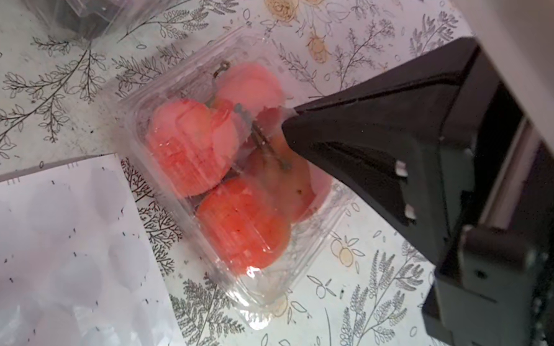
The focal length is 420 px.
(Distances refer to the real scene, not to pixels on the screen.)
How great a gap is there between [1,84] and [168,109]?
0.239ft

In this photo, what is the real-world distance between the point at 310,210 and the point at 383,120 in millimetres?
65

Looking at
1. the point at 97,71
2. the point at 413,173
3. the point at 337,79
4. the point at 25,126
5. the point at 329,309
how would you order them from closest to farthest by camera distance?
the point at 413,173
the point at 25,126
the point at 97,71
the point at 329,309
the point at 337,79

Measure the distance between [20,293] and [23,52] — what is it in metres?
0.097

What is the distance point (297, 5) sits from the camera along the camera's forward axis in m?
0.293

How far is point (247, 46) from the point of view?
0.829ft

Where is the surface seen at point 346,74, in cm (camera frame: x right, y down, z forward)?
(4.6, -6.6, 30.5)

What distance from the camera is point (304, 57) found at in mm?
283

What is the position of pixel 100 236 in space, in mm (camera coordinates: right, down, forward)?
(-76, 25, 168)

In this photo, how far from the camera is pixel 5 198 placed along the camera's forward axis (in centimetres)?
14.8

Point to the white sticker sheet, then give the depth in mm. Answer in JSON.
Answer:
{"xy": [63, 269], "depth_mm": 156}

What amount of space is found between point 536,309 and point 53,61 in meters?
0.193

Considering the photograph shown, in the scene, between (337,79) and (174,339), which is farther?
(337,79)

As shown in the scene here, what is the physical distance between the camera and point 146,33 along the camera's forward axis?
20.9 centimetres

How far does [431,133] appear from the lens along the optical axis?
5.18 inches

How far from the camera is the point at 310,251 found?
23.6 cm

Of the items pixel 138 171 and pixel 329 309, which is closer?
pixel 138 171

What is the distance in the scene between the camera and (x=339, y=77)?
0.299 metres
